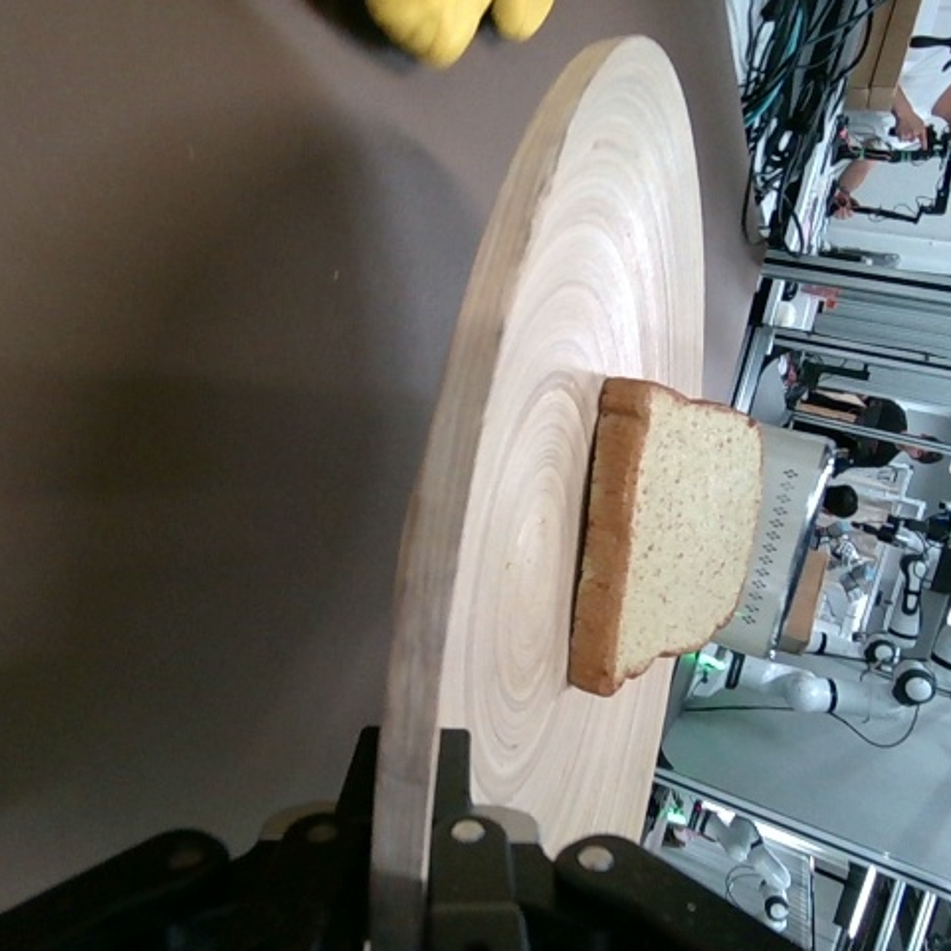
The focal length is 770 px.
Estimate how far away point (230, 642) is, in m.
0.250
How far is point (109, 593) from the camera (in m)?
0.199
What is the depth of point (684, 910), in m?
0.098
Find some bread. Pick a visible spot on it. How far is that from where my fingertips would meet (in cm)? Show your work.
Where the fingertips would meet: pixel (414, 774), depth ≈ 16.4 cm
Bread: pixel (678, 480), depth ≈ 27.2 cm
Forward = object depth − fingertip depth = 27.2 − 16.4 = 10.8 cm
Right of the fingertips ≈ 8.7 cm
Down from the fingertips ≈ -6.4 cm
Straight-line distance = √(forward² + right² + down²) = √(10.8² + 8.7² + (-6.4)²) = 15.3 cm
